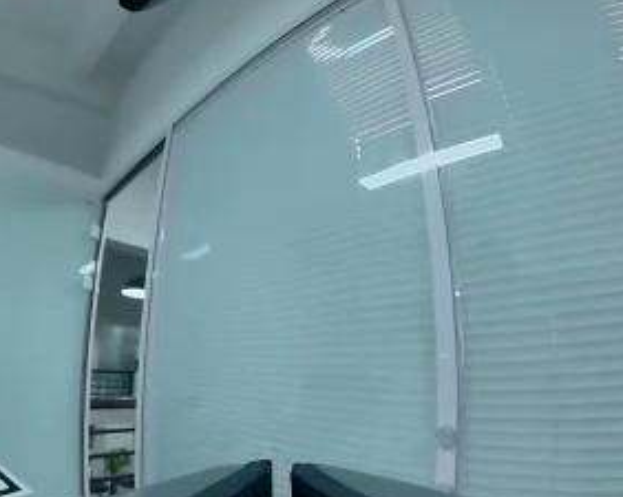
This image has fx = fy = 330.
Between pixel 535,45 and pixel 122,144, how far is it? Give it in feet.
7 ft.
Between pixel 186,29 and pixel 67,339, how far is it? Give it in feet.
6 ft.
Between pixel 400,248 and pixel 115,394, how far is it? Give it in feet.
8 ft.
